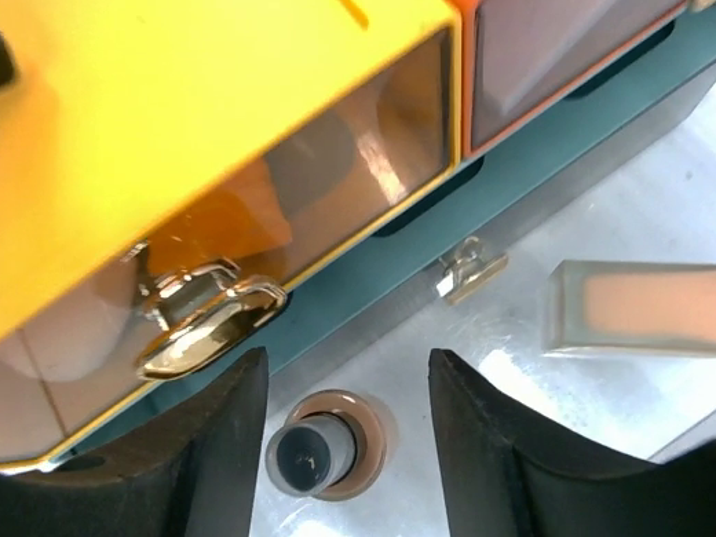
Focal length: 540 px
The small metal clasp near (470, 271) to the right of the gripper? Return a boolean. True
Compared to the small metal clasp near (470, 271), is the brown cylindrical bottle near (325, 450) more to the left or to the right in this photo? Left
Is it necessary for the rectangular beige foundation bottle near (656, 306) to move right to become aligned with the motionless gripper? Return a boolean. False
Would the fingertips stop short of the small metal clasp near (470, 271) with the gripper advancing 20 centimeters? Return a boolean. False
